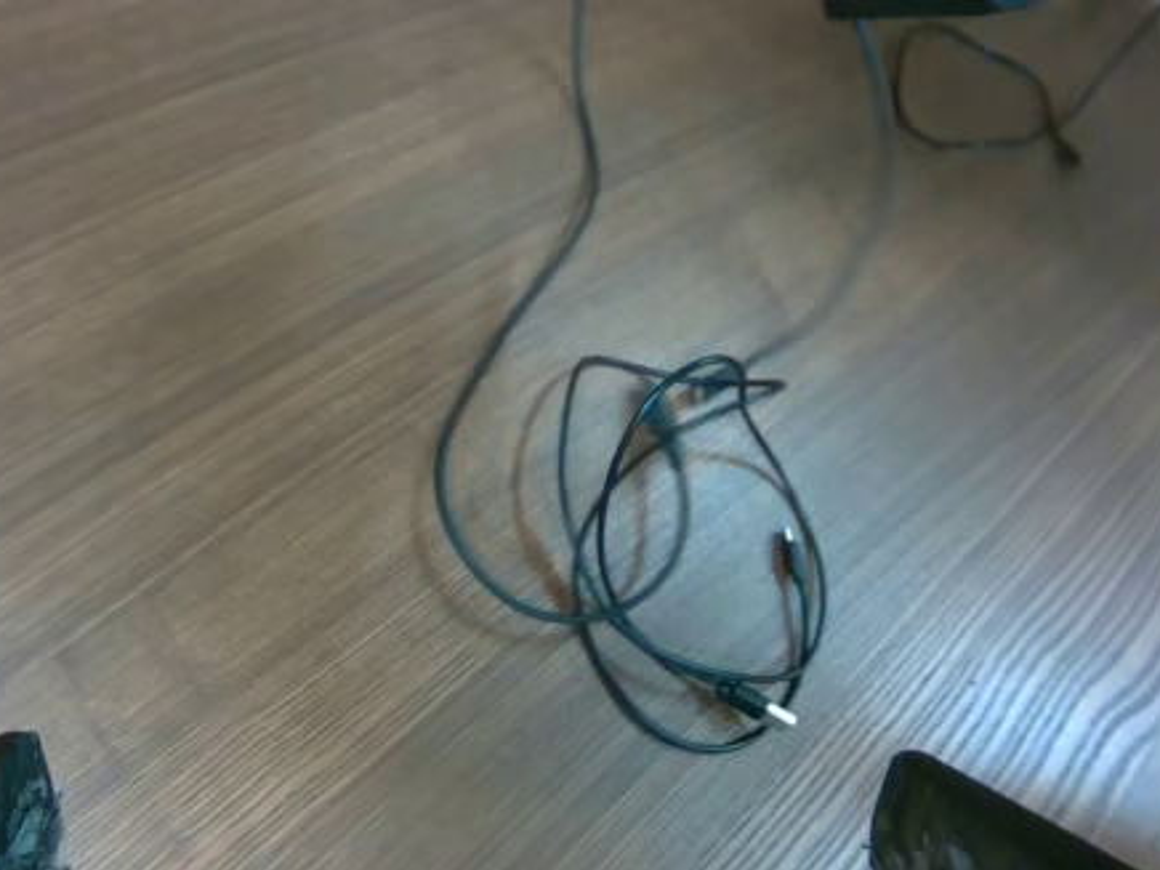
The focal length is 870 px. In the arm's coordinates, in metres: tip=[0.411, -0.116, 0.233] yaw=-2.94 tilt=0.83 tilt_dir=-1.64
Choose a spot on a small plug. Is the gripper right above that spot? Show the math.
Small plug: at (743, 695)
Where the gripper would land: (280, 781)
Error right in the picture: about 0.204 m
Error up in the picture: about 0.039 m
Picture right, in the arm's axes = (cos(yaw), sin(yaw)) = (cos(-2.94), sin(-2.94)) = (-0.980, -0.200)
Picture up, in the arm's axes = (-sin(yaw), cos(yaw)) = (0.200, -0.980)
Move = error right * picture right + error up * picture up = 0.204 * (-0.980, -0.200) + 0.039 * (0.200, -0.980) = (-0.192, -0.079) m
Goal = tip + move = (0.411, -0.116) + (-0.192, -0.079) = (0.219, -0.195) m
Length of the move = sqrt((-0.192)^2 + (-0.079)^2) = 0.208 m
Lined up (within 0.02 m)? 0.208 >= 0.02, so no
